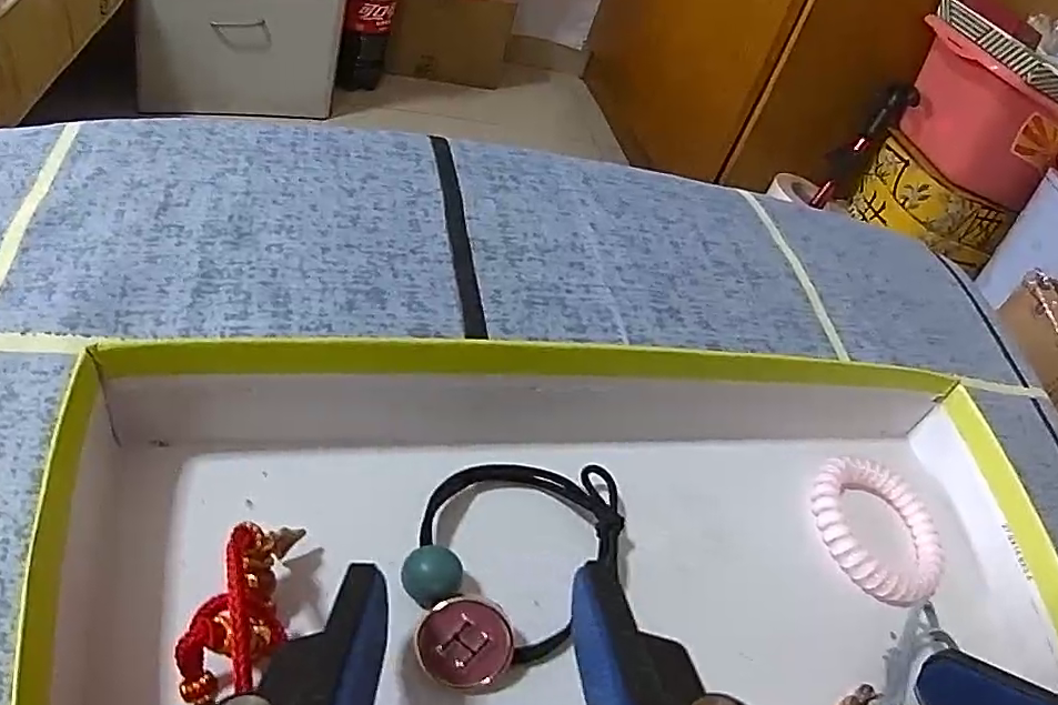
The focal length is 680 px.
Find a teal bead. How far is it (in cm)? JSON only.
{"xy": [433, 572], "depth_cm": 14.1}
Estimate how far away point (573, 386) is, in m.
0.17
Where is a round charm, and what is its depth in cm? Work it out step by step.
Position in the image: (464, 642)
Edges: (432, 676), (499, 609)
Apparent size = sqrt((499 - 432)^2 + (676 - 609)^2) = 95 px
True size: about 2.0 cm
Distance = focal length * true size / apparent size = 680 * 2.0 / 95 = 14.3 cm
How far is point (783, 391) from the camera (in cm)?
19.0
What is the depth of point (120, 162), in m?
0.22
